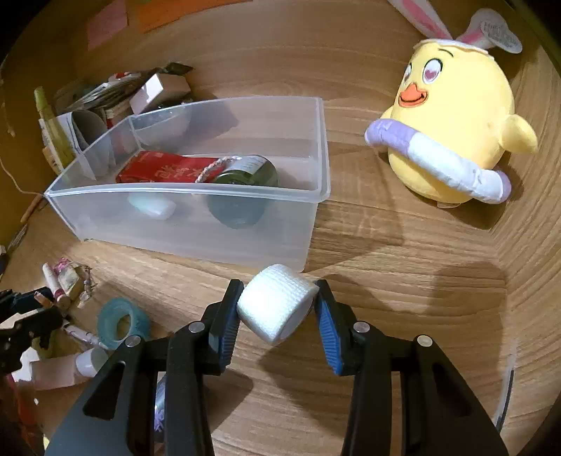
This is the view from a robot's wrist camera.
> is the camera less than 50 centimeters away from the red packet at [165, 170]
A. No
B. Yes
B
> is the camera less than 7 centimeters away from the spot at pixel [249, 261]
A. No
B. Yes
A
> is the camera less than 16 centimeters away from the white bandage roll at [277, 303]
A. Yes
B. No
A
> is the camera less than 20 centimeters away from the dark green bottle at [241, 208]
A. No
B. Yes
B
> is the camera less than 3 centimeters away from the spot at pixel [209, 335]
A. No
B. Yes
A
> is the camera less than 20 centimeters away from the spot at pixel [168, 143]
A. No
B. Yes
A
